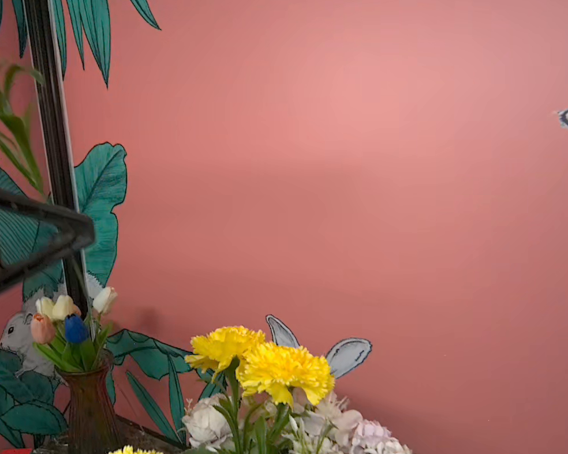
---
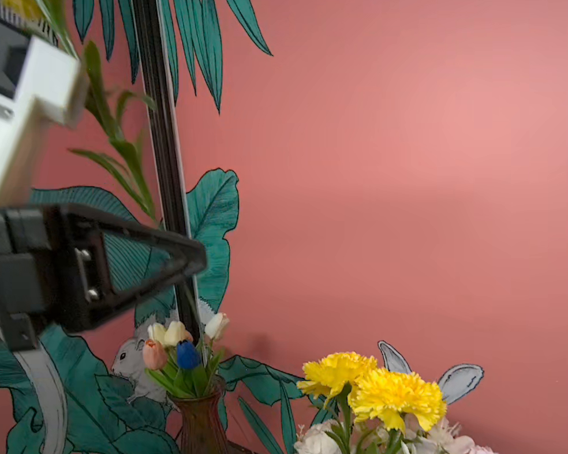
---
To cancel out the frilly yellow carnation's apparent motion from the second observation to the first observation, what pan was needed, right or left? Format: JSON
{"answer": "left"}
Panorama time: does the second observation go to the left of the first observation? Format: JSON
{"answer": "yes"}
